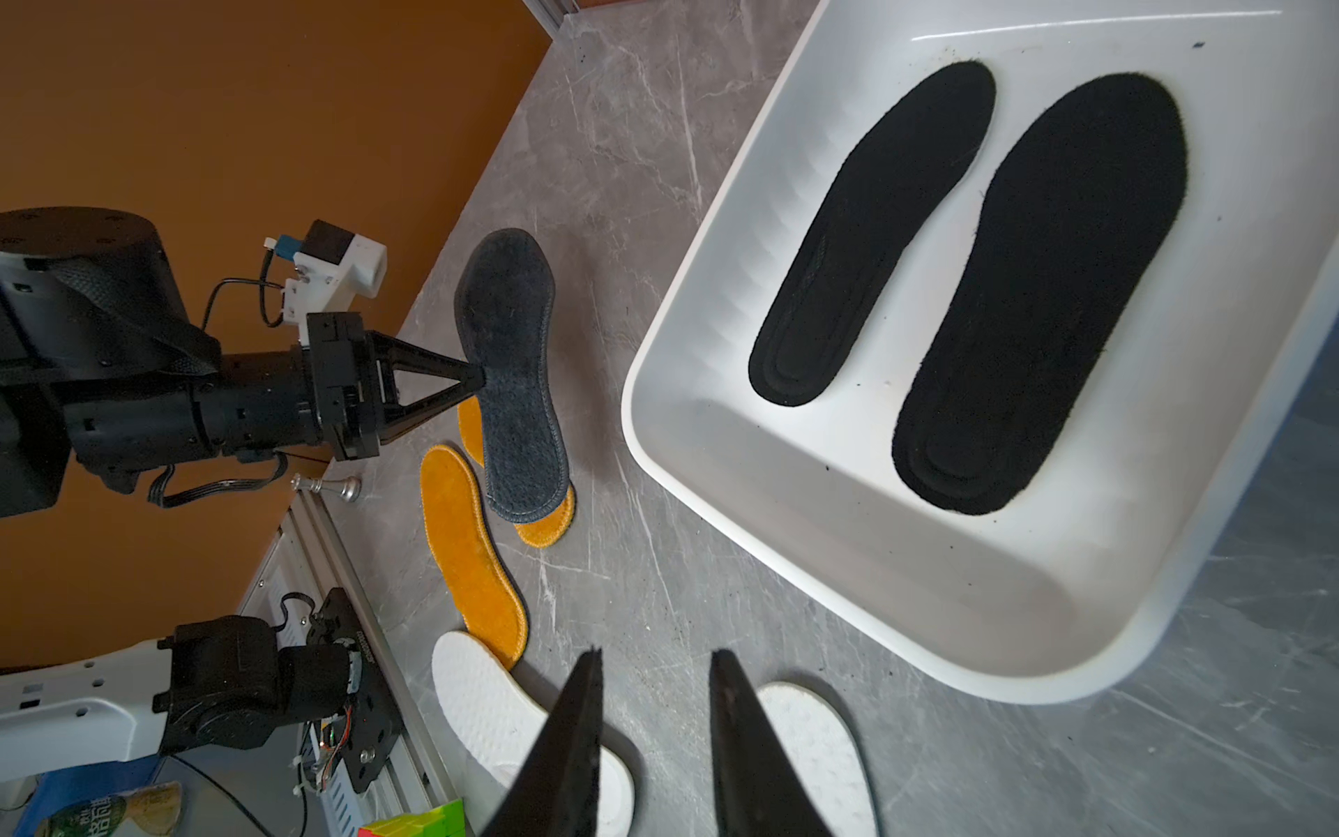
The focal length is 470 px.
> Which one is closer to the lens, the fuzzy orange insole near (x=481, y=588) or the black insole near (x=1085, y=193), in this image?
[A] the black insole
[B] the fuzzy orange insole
[A] the black insole
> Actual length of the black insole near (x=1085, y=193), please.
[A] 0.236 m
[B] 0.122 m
[A] 0.236 m
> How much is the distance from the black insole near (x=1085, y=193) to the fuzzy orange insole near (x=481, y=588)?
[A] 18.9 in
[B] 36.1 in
[A] 18.9 in
